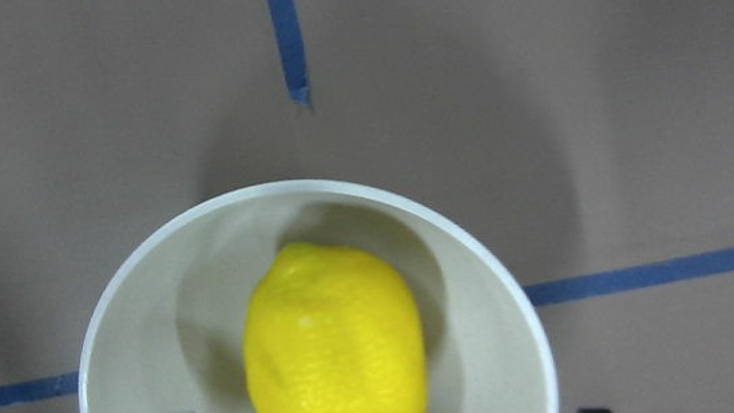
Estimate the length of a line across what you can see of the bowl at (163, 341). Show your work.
Real span ~ 14.3 cm
Edge pixels: (83, 351), (550, 351)
Span in pixels = 550 - 83 = 467 px
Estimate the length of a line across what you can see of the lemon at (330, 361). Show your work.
Real span ~ 6.2 cm
Edge pixels: (245, 361), (424, 361)
Span in pixels = 424 - 245 = 179 px
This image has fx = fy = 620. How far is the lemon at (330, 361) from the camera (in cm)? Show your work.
Depth = focal length * real span / span in pixels = 620 * 6.2 / 179 = 21.5 cm
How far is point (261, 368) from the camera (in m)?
0.21
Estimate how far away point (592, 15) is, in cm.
22.6
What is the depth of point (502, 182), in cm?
24.3
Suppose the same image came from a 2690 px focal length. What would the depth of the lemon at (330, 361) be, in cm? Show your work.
Depth = focal length * real span / span in pixels = 2690 * 6.2 / 179 = 93.2 cm
